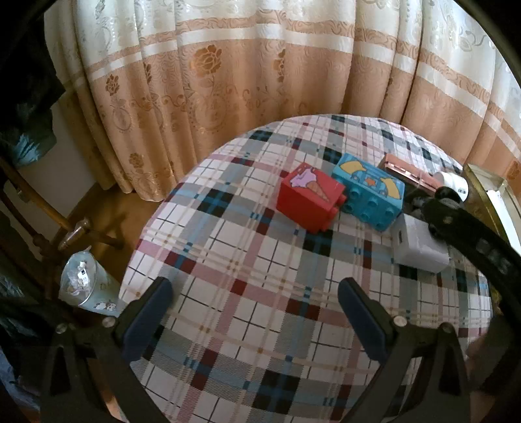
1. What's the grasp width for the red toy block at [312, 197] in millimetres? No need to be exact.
43 millimeters
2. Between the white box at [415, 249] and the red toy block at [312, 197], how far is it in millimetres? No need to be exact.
88 millimeters
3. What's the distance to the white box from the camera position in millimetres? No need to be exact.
109 millimeters
